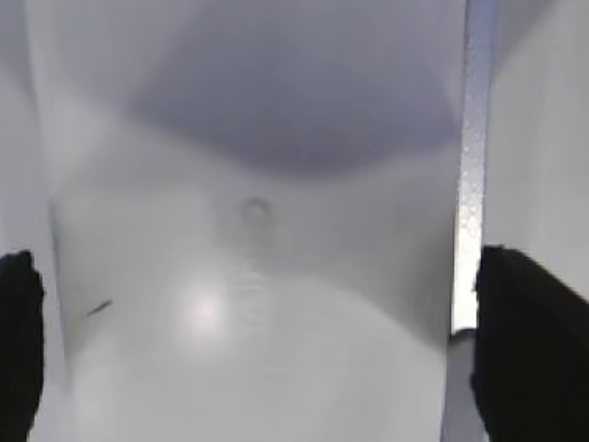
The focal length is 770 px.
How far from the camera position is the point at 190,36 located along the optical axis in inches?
4.26

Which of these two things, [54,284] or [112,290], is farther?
[54,284]

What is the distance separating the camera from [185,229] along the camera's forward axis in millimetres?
119

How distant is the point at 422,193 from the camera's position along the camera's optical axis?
0.123 meters

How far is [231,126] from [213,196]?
0.011 metres

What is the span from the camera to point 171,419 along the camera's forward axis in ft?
0.440

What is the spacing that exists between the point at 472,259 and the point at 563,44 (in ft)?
0.157

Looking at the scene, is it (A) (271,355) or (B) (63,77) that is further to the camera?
(A) (271,355)

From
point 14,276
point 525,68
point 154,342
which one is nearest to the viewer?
point 14,276

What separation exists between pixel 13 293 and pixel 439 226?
6.6cm

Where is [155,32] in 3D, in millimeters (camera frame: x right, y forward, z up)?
(-20, 107, 27)

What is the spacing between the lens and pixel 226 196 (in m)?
0.117

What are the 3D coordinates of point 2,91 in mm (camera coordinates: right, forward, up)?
(-56, 143, 24)

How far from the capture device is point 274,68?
111 mm

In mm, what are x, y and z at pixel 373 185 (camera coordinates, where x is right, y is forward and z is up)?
(12, 121, 6)

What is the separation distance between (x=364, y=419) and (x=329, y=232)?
0.037 metres

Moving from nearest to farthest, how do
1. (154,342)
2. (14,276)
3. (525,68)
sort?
1. (14,276)
2. (154,342)
3. (525,68)

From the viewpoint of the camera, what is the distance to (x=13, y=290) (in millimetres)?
104

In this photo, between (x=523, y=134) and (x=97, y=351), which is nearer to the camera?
(x=97, y=351)

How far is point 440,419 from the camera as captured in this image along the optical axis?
144mm

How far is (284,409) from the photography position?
0.136 meters

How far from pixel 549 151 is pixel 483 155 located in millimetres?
14

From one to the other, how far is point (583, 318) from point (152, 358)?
0.218 feet
